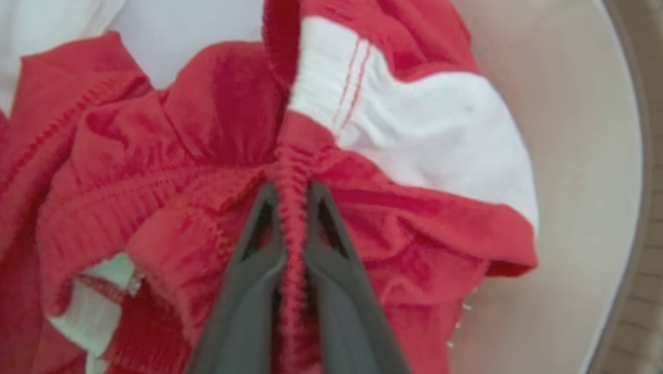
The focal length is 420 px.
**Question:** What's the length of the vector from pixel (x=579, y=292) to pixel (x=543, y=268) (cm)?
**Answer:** about 1.1 cm

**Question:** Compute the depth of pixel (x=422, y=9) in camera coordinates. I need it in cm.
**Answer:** about 11.4 cm

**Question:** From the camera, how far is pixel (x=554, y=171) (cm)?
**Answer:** about 12.6 cm

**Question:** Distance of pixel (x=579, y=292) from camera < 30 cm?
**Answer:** yep

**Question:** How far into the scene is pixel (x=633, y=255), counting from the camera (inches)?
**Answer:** about 4.1 in

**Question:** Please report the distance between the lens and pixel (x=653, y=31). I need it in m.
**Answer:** about 0.102 m

